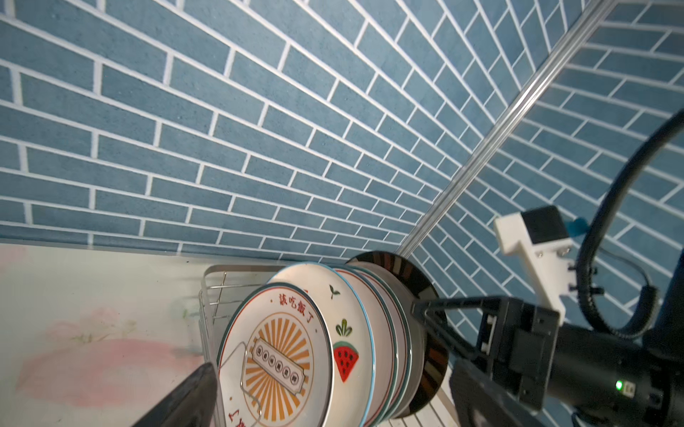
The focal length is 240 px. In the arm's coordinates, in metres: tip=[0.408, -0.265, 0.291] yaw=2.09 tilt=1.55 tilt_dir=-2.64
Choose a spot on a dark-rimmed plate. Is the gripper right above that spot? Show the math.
Dark-rimmed plate: pixel (407, 266)
Going straight down, the gripper lands: below the picture
Gap right in the picture ≈ 0.163 m
Gap up in the picture ≈ 0.233 m
Picture right, in the arm's axes = (cos(yaw), sin(yaw)) = (cos(2.09), sin(2.09)) = (-0.496, 0.868)
Picture up, in the arm's axes = (-sin(yaw), cos(yaw)) = (-0.868, -0.496)
Move = gap right · picture right + gap up · picture up = 0.163 · (-0.496, 0.868) + 0.233 · (-0.868, -0.496) = (-0.283, 0.026) m
Target = tip + move = (0.408, -0.265) + (-0.283, 0.026) = (0.125, -0.239) m
Length of the move = √((-0.283)² + 0.026²) = 0.284 m
Lined up (within 0.02 m)? 0.284 ≥ 0.02, so no
